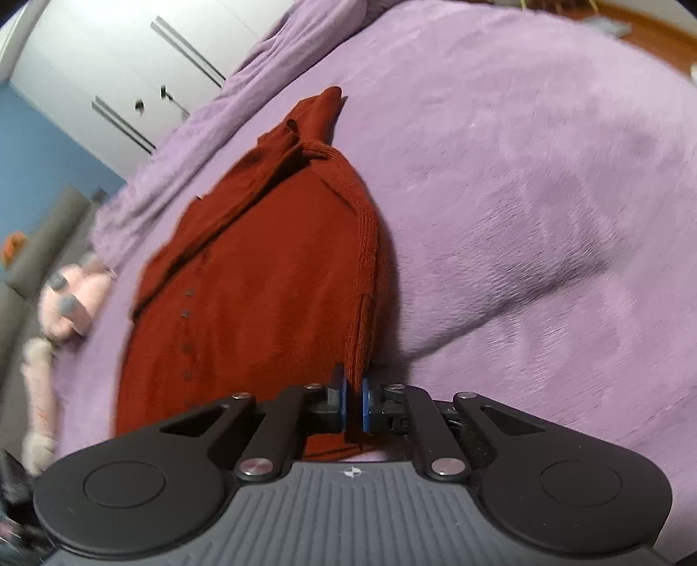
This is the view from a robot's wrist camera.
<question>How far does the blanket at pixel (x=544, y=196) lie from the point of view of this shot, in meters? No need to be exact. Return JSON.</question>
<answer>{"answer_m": 0.13}</answer>
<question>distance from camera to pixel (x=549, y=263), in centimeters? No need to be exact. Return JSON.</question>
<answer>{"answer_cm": 13}</answer>
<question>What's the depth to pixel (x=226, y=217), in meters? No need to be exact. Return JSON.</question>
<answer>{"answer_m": 0.39}</answer>
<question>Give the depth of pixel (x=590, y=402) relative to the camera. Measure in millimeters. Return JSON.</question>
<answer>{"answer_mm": 101}</answer>
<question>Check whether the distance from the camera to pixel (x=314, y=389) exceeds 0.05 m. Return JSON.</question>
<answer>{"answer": true}</answer>
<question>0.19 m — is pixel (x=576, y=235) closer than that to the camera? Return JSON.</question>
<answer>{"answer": true}</answer>
